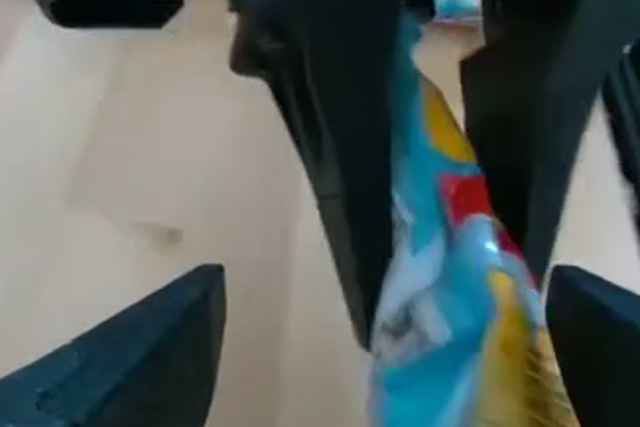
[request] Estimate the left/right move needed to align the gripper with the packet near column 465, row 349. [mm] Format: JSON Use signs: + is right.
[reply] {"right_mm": 13}
